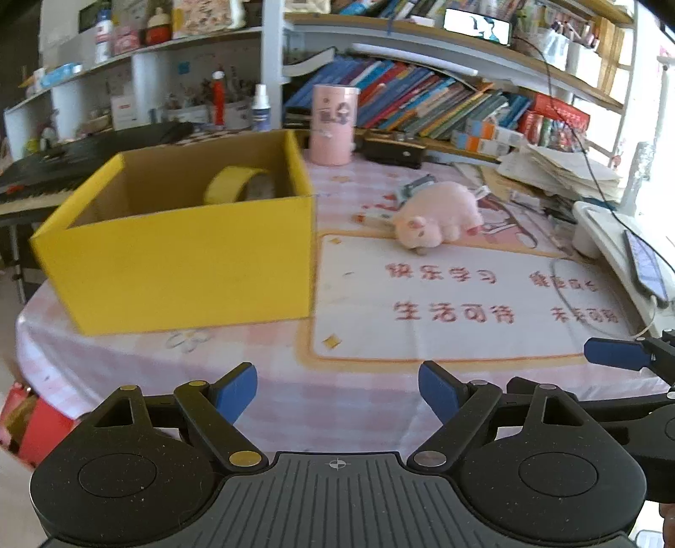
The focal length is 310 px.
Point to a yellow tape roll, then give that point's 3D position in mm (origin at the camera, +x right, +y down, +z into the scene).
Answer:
(236,185), at (-115, -117, 324)

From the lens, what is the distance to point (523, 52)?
49.3 cm

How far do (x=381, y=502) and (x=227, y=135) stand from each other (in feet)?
2.41

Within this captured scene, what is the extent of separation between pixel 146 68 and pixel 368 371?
3.233ft

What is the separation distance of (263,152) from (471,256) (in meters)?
0.30

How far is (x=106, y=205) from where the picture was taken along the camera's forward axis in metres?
0.29

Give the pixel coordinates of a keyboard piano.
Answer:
[63,169]

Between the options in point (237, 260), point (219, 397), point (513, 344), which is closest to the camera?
point (219, 397)

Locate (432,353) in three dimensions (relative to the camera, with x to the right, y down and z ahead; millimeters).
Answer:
(82, 56, 266)

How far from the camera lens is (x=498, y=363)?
260 mm

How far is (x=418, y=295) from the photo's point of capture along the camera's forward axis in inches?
12.75

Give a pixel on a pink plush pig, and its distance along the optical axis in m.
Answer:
(438,219), 0.351 m

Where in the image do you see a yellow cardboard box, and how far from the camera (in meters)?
[190,261], 0.217 meters

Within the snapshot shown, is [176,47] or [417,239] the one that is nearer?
[417,239]

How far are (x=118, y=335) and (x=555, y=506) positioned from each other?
0.33 m

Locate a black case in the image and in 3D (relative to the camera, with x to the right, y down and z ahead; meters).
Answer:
(394,149), at (0.116, -0.299, 0.611)

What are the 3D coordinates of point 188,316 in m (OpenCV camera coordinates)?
(-0.132, 0.023, 0.254)

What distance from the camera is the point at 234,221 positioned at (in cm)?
20.5

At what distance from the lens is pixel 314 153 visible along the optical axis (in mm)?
594

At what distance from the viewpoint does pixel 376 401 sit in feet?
0.81

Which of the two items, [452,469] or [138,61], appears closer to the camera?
[452,469]

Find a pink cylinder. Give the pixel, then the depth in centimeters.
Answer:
(333, 124), 54.0 centimeters

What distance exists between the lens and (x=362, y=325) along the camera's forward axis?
286 millimetres
